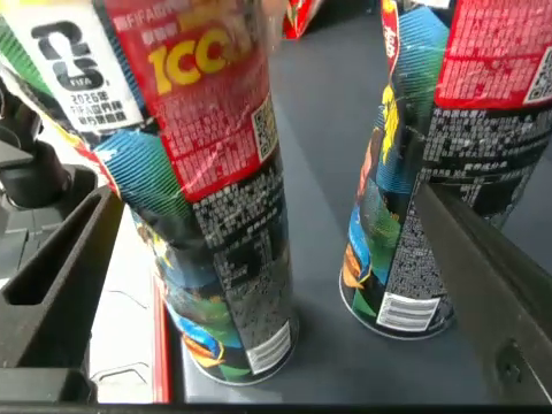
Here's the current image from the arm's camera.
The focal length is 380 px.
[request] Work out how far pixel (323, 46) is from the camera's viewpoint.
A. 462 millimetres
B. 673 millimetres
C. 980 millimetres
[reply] A.
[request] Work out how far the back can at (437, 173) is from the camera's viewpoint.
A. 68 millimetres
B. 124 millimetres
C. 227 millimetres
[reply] B.
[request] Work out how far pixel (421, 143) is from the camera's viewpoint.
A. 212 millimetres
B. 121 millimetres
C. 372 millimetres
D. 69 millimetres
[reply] B.
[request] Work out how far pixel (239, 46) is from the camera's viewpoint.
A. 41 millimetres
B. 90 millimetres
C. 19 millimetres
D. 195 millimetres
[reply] B.
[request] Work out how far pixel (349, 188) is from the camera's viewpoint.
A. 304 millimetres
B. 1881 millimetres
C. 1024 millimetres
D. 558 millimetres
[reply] A.
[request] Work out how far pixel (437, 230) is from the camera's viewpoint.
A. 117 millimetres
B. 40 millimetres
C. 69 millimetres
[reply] A.
